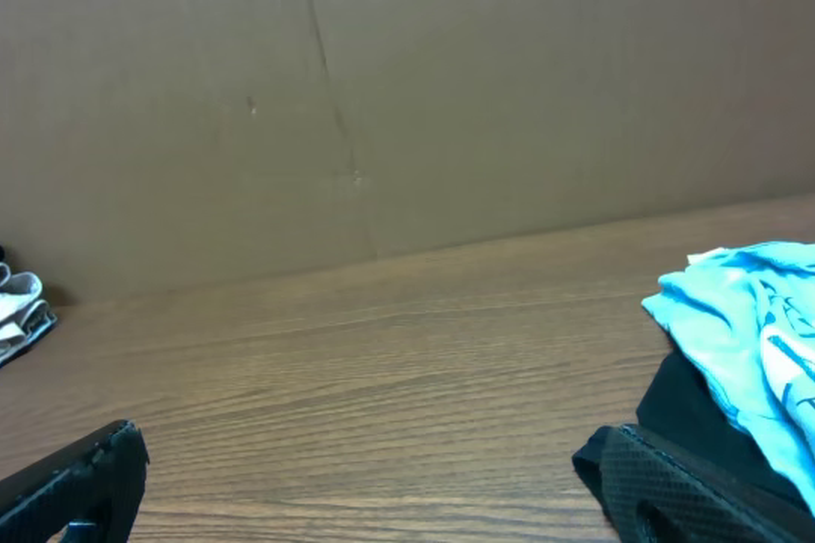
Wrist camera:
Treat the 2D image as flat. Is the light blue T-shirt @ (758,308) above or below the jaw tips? Above
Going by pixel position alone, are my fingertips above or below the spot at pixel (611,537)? Above
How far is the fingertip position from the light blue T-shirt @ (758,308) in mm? Roughly 353 mm
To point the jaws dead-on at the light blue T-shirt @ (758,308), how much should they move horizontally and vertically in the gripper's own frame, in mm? 261 mm right / 90 mm down
